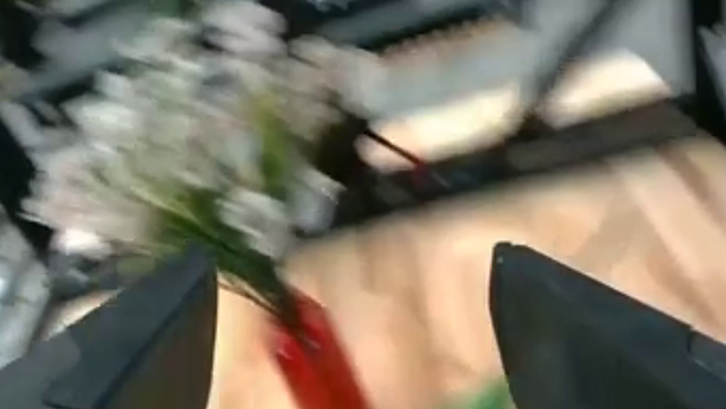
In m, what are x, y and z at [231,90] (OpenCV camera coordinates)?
(-0.077, -0.066, 0.389)

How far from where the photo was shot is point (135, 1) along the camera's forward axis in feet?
3.611

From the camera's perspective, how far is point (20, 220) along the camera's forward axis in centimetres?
157.2

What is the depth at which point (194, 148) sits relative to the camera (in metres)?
0.396

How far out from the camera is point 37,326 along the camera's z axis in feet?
2.416

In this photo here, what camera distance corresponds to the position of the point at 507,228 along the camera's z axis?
2.213 feet

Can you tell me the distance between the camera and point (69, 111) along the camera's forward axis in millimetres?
1029

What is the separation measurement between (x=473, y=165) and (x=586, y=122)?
0.432ft

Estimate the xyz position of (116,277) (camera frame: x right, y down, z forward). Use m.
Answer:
(-0.282, 0.083, 0.768)

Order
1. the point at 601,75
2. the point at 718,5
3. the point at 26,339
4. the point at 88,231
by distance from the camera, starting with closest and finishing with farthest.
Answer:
the point at 88,231, the point at 718,5, the point at 26,339, the point at 601,75

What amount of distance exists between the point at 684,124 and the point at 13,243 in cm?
244.5

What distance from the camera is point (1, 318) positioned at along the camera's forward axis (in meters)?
2.176

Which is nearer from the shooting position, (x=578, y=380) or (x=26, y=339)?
(x=578, y=380)

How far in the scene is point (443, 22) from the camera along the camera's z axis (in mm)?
960

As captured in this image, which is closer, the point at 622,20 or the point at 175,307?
the point at 175,307

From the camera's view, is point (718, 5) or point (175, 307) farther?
point (718, 5)

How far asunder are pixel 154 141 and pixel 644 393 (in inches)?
13.85

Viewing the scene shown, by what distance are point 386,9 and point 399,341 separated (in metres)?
0.556

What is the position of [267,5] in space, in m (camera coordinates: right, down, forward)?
(-0.085, -0.175, 0.589)

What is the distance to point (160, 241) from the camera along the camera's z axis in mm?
402

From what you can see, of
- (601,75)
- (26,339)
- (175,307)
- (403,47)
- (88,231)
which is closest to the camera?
(175,307)

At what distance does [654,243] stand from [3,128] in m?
1.354

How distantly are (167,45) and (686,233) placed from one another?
45.6cm
